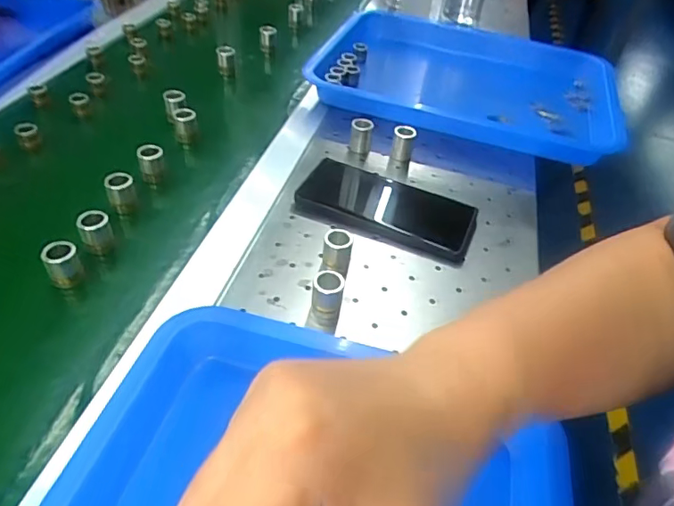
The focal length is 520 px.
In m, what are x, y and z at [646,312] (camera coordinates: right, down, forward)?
(0.154, 0.029, 0.257)

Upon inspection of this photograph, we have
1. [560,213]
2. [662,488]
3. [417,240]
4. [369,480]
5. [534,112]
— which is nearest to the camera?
[369,480]

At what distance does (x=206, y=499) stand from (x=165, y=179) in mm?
418

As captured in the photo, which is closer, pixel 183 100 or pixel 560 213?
pixel 183 100

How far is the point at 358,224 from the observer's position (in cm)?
47.3

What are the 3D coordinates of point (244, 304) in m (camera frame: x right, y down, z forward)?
(-0.071, 0.039, 0.399)

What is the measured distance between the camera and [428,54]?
2.656 feet

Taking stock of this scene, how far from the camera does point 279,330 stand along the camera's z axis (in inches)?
13.46

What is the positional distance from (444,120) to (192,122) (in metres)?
0.28

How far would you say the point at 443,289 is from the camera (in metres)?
0.42

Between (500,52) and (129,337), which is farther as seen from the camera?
(500,52)

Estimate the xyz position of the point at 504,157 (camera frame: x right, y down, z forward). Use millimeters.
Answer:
(190, -109, 588)

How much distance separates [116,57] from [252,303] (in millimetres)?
473

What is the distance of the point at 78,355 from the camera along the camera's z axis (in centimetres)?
36.1

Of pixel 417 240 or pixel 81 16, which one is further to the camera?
pixel 81 16

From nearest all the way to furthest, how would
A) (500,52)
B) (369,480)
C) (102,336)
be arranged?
(369,480), (102,336), (500,52)

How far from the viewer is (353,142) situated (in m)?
0.56

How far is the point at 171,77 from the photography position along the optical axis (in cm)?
87.4

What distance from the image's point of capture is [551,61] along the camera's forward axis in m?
0.76

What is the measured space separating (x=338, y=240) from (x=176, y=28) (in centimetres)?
58.6

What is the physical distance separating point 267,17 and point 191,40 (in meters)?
0.43

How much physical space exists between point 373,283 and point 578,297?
0.632ft

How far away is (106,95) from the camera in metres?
0.64
